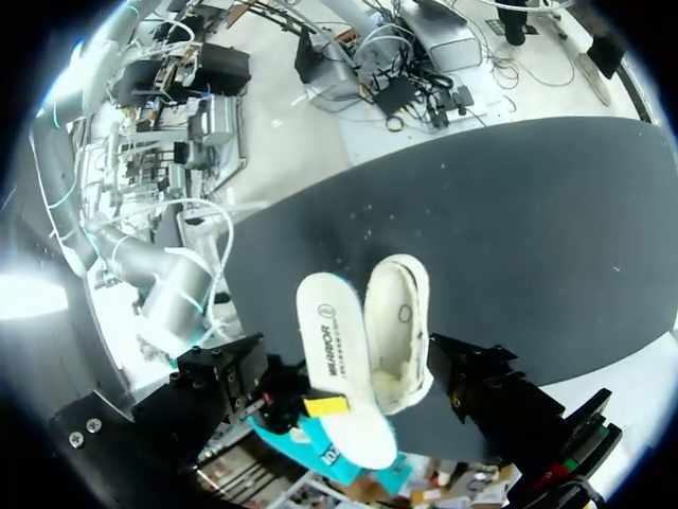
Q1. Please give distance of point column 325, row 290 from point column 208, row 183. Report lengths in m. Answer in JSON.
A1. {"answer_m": 2.429}

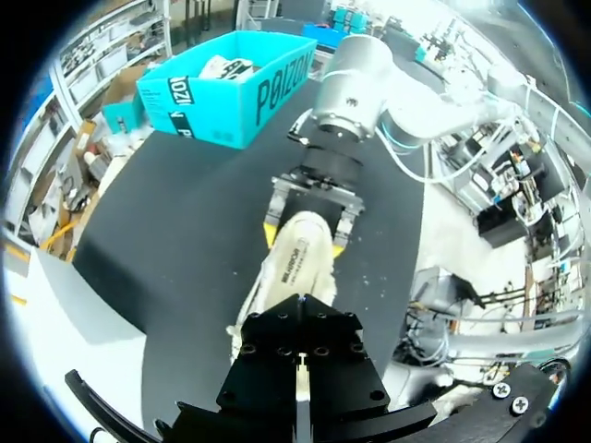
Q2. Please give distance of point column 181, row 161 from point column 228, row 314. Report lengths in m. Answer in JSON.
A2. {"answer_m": 0.301}

